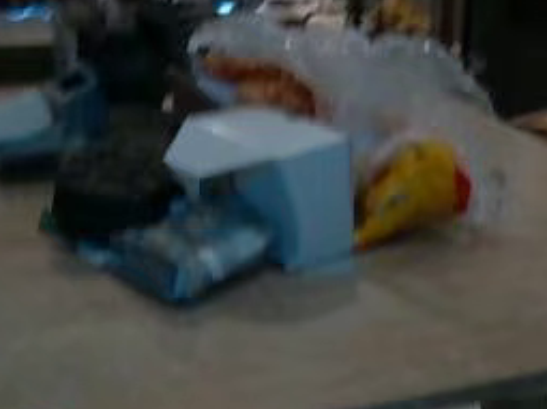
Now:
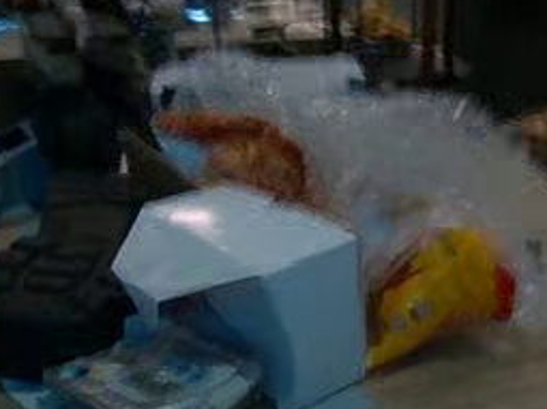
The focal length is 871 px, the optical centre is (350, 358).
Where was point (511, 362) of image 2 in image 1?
[468, 247]
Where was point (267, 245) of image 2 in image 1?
[280, 142]
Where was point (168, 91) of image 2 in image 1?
[203, 49]
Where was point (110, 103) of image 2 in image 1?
[158, 53]
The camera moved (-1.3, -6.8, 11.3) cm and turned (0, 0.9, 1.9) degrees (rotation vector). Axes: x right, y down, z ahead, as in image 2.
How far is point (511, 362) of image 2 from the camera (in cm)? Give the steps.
Same point in image 1: (468, 247)
Lens distortion: small
Without the rotation = (468, 247) rotated by (0, -0.9, -1.9) degrees = (450, 244)
Shift in y = 244 - 362 = -118 px
Pixels from centre = 244 - 358 = -114 px
Depth = (focal length · move down - pixels from centre · move ahead) / shift = (871 · (-6.8) - (-114) · 11.3) / (-118) = (-5922.8 - (-1288.2)) / (-118) = -4634.6 / (-118) = 39.3 cm
